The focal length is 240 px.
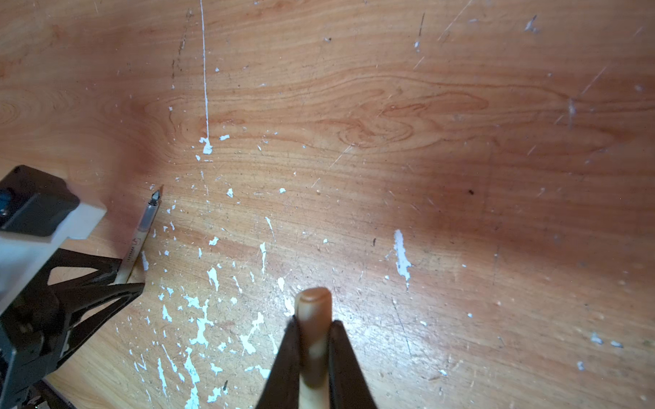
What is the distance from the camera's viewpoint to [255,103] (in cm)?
18.3

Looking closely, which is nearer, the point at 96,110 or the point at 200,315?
the point at 200,315

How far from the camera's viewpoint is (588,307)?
0.123 metres

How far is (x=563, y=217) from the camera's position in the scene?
0.123 meters

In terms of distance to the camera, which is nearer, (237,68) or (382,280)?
(382,280)

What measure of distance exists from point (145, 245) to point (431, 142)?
28.0 centimetres

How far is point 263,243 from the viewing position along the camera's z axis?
190 millimetres

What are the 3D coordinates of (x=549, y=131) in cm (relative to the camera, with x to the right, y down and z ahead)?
(10.7, -3.4, 12.2)

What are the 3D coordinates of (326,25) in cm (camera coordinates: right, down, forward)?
(-0.1, -11.2, 15.8)

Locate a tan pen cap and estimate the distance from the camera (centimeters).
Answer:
(314,304), 8.4 centimeters

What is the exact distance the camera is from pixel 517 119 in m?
0.126

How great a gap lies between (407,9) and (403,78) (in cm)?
3.7

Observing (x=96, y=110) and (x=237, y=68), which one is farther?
(x=96, y=110)

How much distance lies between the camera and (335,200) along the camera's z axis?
0.165m

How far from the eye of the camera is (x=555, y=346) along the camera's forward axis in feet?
0.424

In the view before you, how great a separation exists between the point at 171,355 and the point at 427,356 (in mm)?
240

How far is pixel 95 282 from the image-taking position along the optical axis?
240mm

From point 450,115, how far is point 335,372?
13.0cm
